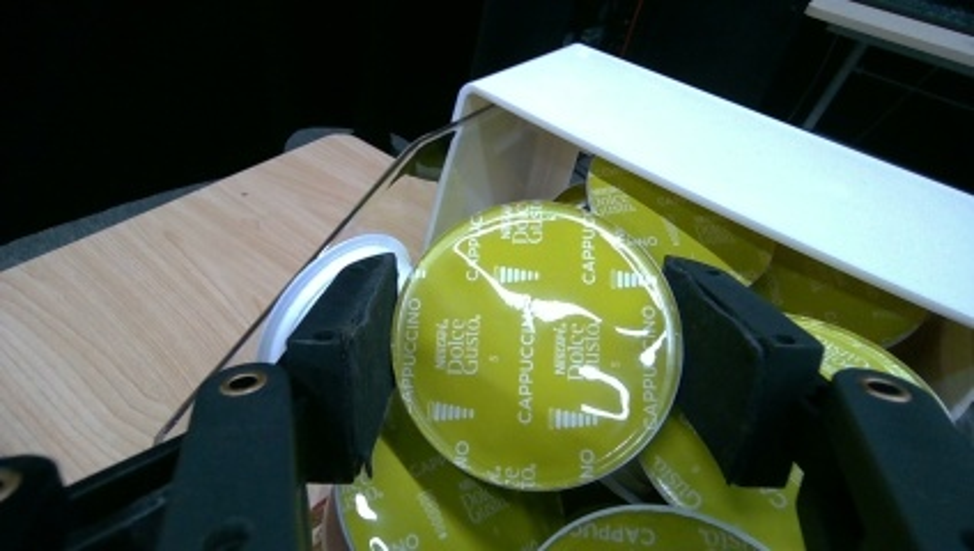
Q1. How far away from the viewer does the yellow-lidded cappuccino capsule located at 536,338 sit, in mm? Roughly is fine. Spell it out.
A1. eighty-two millimetres

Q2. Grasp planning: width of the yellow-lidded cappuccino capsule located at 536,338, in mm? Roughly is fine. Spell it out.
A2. forty-eight millimetres

